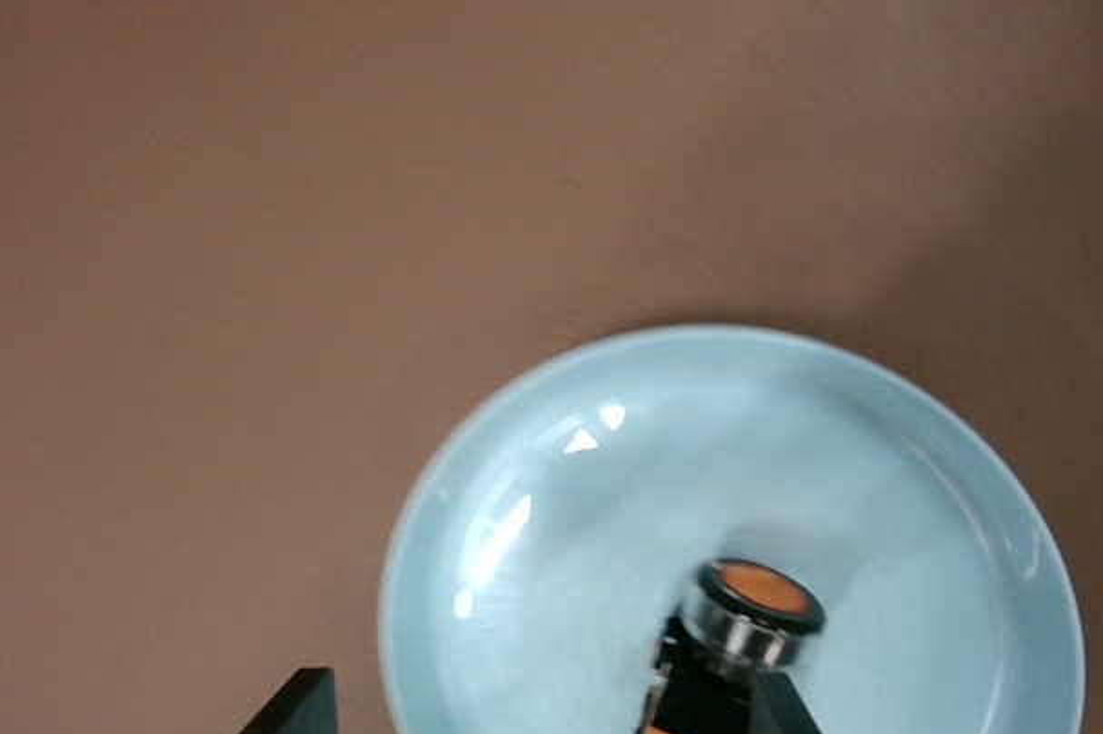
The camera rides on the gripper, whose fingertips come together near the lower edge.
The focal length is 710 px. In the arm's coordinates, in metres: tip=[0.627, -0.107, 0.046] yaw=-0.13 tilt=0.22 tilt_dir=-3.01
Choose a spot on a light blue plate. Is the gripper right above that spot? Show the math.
Light blue plate: pixel (544, 545)
Where the gripper would land: (583, 634)
Gap right in the picture ~ -0.011 m
Gap up in the picture ~ 0.027 m
Picture right, in the arm's axes = (cos(yaw), sin(yaw)) = (cos(-0.13), sin(-0.13)) = (0.992, -0.130)
Picture up, in the arm's axes = (-sin(yaw), cos(yaw)) = (0.130, 0.992)
Move = gap right * picture right + gap up * picture up = -0.011 * (0.992, -0.130) + 0.027 * (0.130, 0.992) = (-0.007, 0.028) m
Goal = tip + move = (0.627, -0.107) + (-0.007, 0.028) = (0.620, -0.079) m
Length of the move = sqrt((-0.007)**2 + 0.028**2) = 0.029 m
Lined up (within 0.02 m)? 0.029 >= 0.02, so no
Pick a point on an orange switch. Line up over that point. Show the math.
Orange switch: pixel (724, 691)
Where the gripper would land: (583, 634)
Gap right in the picture ~ 0.041 m
Gap up in the picture ~ -0.006 m
Picture right, in the arm's axes = (cos(yaw), sin(yaw)) = (cos(-0.13), sin(-0.13)) = (0.992, -0.130)
Picture up, in the arm's axes = (-sin(yaw), cos(yaw)) = (0.130, 0.992)
Move = gap right * picture right + gap up * picture up = 0.041 * (0.992, -0.130) + (-0.006) * (0.130, 0.992) = (0.040, -0.011) m
Goal = tip + move = (0.627, -0.107) + (0.040, -0.011) = (0.667, -0.118) m
Length of the move = sqrt(0.040**2 + (-0.011)**2) = 0.041 m
Lined up already (within 0.02 m)? 0.041 >= 0.02, so no
